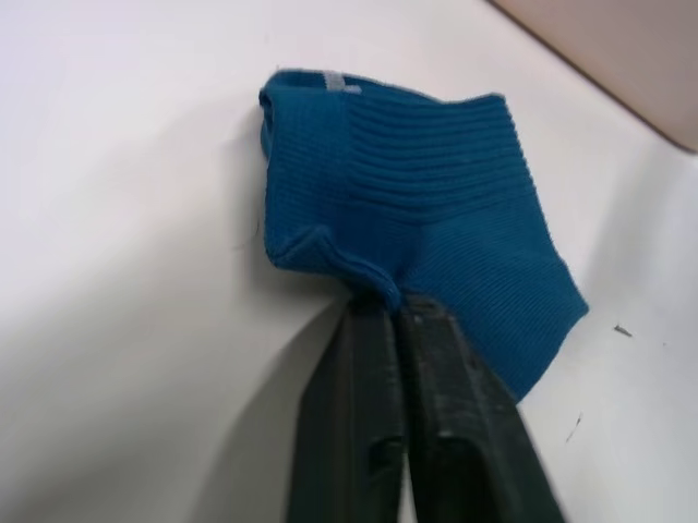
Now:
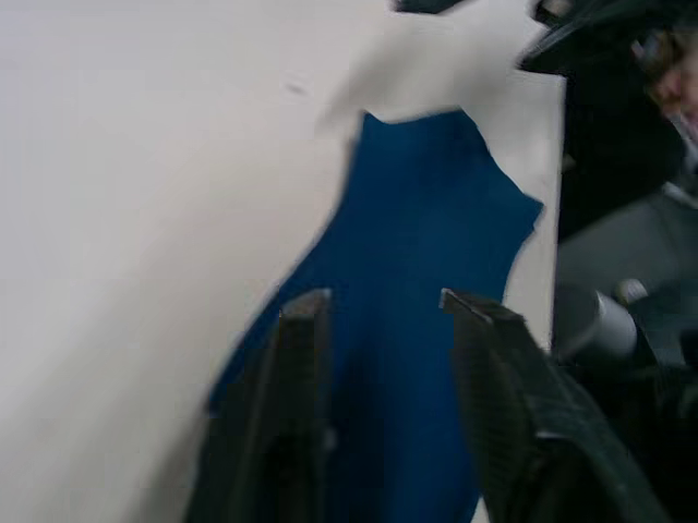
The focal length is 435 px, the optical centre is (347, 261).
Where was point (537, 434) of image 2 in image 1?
on the gripper
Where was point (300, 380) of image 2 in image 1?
on the gripper
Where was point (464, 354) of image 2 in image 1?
on the gripper
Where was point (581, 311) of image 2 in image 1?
out of view
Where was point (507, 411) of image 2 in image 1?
on the gripper
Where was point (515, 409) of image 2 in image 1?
on the gripper
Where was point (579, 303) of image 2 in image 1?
out of view
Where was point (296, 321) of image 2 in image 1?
on the gripper
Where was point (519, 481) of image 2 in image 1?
on the gripper
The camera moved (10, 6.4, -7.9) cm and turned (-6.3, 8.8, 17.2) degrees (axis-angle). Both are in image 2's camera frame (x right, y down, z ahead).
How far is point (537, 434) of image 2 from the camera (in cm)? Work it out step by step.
Same point in image 1: it moves with the camera, so can't triangulate
Estimated depth ≈ 5.9 cm
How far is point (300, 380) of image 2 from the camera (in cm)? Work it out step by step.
Same point in image 1: it moves with the camera, so can't triangulate
Estimated depth ≈ 6.5 cm
